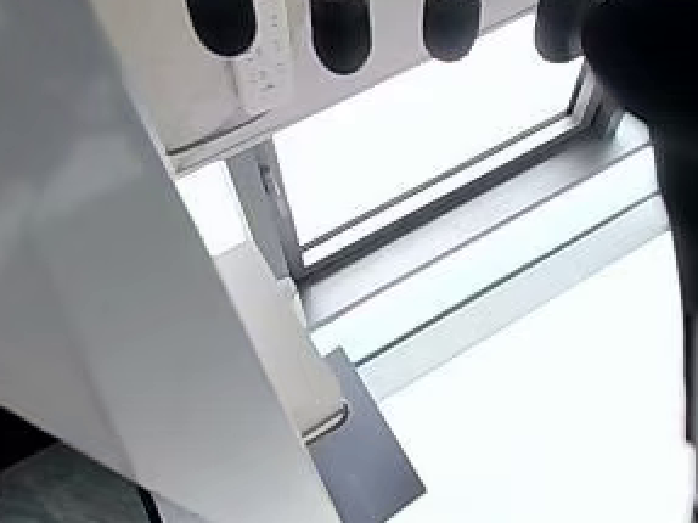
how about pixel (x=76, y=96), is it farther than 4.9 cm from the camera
Yes
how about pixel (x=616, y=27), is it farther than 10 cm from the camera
No
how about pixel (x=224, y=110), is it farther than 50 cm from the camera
Yes
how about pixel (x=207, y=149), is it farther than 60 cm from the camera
Yes
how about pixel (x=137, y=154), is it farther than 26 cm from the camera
No
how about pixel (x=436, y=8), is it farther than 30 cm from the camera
No
